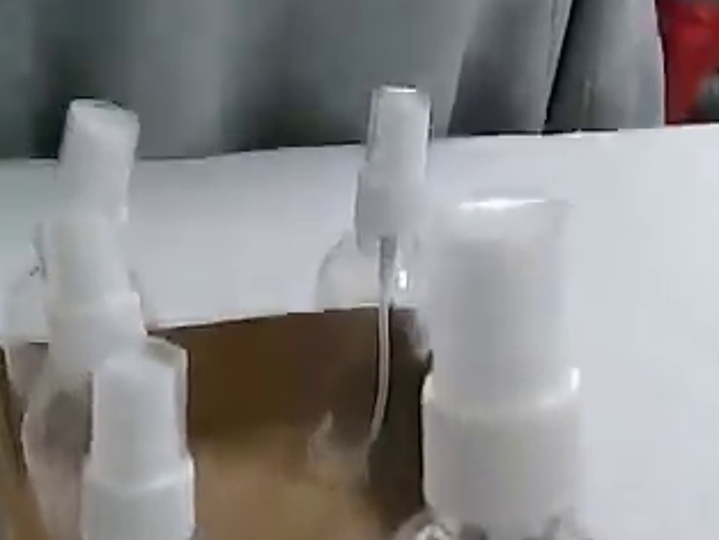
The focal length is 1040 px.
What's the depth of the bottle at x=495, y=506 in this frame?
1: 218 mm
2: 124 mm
2
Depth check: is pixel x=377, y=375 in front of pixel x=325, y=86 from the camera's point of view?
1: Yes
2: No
1
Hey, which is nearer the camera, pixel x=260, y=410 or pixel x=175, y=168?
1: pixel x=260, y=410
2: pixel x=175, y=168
1
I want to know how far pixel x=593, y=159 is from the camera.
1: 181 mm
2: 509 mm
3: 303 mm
2
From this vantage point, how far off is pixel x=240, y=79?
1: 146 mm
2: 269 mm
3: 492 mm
3
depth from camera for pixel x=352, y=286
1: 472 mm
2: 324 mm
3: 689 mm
2
